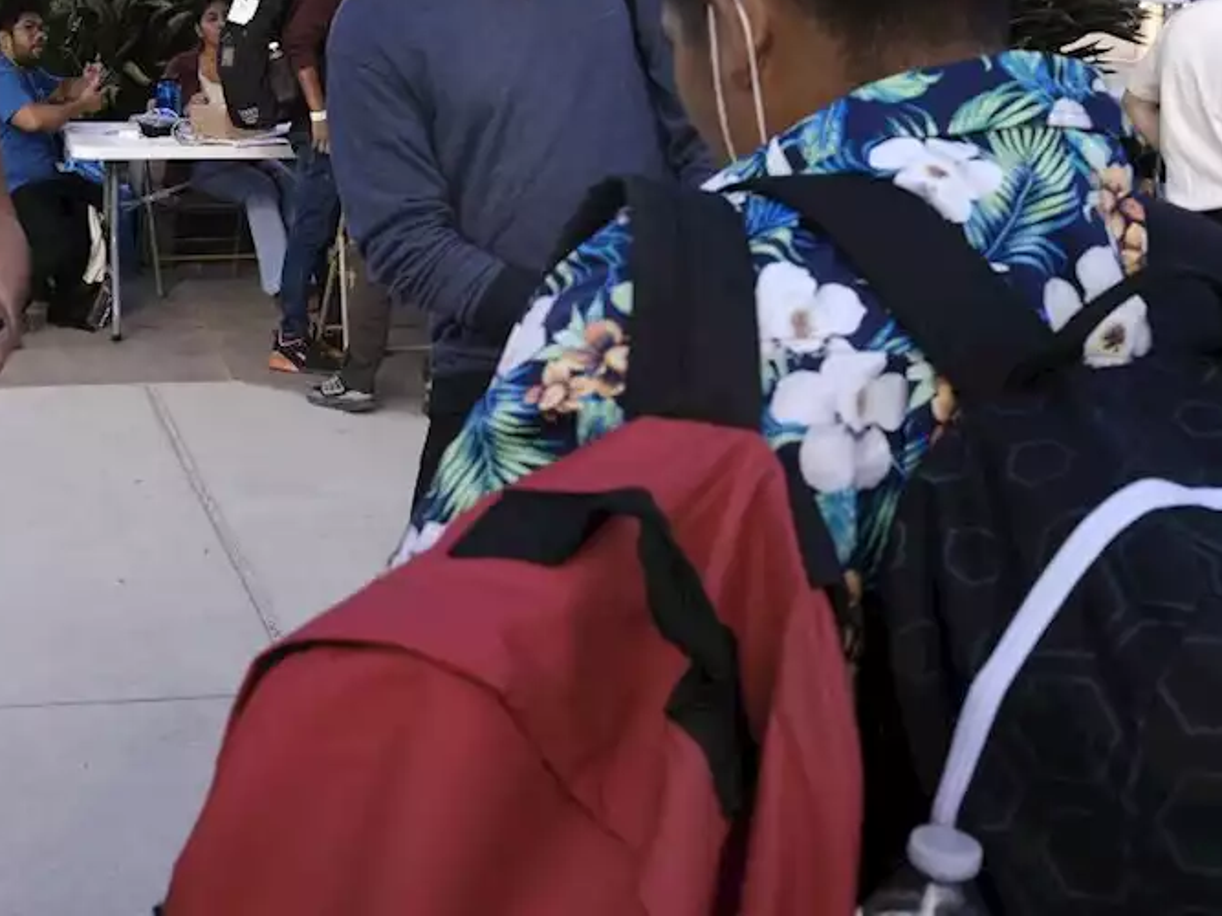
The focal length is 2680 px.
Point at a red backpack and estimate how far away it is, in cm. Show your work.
Pixel: (572, 671)
Edge pixels: (334, 909), (777, 460)
Apparent size = sqrt((777 - 334)^2 + (909 - 460)^2) = 631 px
Real size ≈ 28.8 cm
Depth = focal length * real size / apparent size = 2680 * 28.8 / 631 = 122.3 cm
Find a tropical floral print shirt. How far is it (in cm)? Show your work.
Pixel: (827, 314)
Edge pixels: (418, 504), (1129, 167)
Apparent size = sqrt((1129 - 418)^2 + (504 - 167)^2) = 787 px
Real size ≈ 39.9 cm
Depth = focal length * real size / apparent size = 2680 * 39.9 / 787 = 135.9 cm
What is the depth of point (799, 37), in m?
1.48
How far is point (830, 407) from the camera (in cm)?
130.5
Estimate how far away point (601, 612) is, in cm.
123.0
